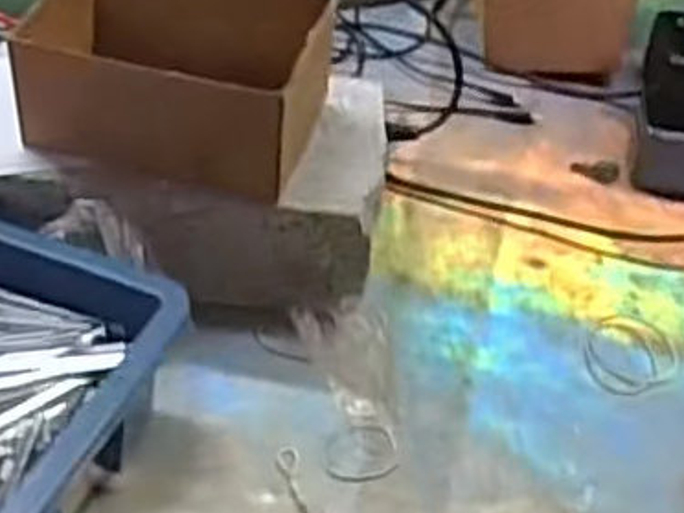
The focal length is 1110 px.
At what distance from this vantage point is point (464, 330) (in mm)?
635

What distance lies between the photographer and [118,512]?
529 mm

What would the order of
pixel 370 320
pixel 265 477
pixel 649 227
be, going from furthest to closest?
pixel 649 227
pixel 370 320
pixel 265 477

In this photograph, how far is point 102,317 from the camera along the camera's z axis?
0.551 meters

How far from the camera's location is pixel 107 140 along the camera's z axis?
0.590 metres

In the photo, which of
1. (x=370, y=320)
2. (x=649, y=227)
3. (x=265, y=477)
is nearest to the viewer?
(x=265, y=477)

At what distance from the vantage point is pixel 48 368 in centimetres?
51.9

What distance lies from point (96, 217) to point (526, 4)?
36.3cm

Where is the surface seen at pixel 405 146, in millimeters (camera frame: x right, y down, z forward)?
(43, -75, 754)

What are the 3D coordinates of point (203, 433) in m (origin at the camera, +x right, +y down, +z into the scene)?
(-0.071, 0.091, 0.570)

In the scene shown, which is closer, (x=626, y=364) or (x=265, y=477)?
(x=265, y=477)

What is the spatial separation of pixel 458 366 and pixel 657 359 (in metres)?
0.118

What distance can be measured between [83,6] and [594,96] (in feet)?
1.330

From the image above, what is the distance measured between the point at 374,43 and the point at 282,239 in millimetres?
300

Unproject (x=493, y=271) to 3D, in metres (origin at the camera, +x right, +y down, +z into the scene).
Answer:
(0.093, 0.009, 0.677)

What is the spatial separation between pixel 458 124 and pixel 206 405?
12.05 inches

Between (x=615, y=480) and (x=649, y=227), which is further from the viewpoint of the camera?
(x=649, y=227)

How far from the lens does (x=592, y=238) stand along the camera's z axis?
71.2 centimetres

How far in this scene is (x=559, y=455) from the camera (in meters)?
0.578

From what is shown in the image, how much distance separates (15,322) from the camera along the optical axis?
548 mm

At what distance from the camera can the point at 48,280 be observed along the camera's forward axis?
56.1 cm

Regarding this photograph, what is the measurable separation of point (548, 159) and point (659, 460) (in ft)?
0.849
